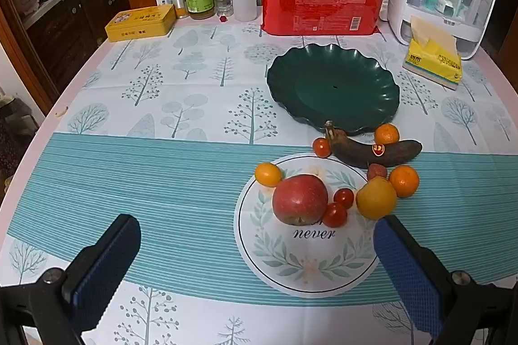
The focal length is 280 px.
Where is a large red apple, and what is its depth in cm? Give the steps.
Location: (299, 196)
Opposite edges: (272, 199), (328, 199)
Span in the image = 328 - 272 = 56 px
True span ~ 6.4 cm
Distance = focal length * true span / span in the image = 280 * 6.4 / 56 = 32.0 cm
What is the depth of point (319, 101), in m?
0.461
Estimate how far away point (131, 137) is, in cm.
43.8
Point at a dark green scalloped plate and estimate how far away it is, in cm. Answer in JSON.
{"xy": [329, 82], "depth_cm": 49.3}
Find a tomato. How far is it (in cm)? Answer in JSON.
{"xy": [334, 216], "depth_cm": 31.0}
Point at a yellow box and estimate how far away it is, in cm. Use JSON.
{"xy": [151, 21], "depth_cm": 62.3}
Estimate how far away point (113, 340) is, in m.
0.237
